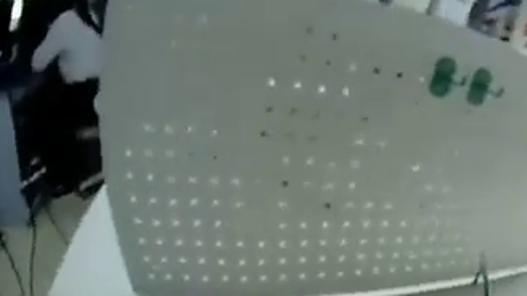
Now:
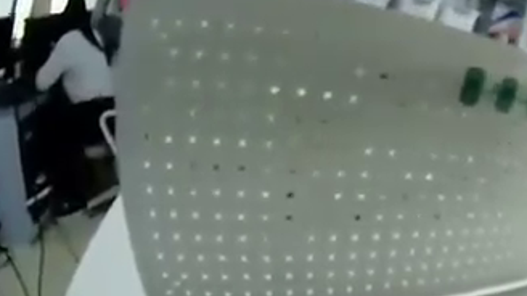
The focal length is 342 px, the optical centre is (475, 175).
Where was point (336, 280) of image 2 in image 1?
[308, 266]
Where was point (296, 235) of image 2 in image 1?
[273, 222]
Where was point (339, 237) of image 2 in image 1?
[313, 224]
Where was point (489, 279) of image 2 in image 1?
[462, 269]
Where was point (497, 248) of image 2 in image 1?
[470, 239]
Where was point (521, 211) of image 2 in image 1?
[495, 203]
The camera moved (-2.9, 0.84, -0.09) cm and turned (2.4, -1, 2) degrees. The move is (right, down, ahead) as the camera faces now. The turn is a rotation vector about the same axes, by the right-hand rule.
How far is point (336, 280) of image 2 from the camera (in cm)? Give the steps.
Match in image 1: (308, 266)
Lens distortion: too large to triangulate
Depth: about 37.7 cm
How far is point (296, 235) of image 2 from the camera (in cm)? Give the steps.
Match in image 1: (273, 222)
Lens distortion: too large to triangulate
Depth: about 32.6 cm
